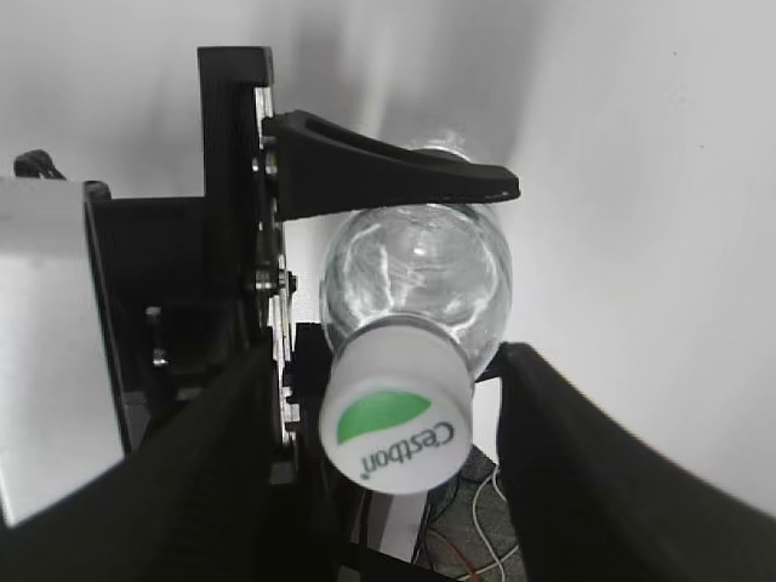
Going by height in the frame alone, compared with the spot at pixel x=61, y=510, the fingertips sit higher.
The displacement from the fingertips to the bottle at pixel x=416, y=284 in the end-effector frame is 0.9 cm right, 0.5 cm up and 4.1 cm forward.
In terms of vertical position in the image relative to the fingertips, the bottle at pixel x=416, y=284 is further up.
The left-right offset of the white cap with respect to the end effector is 0.2 cm right.
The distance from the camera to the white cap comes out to 11.0 cm.
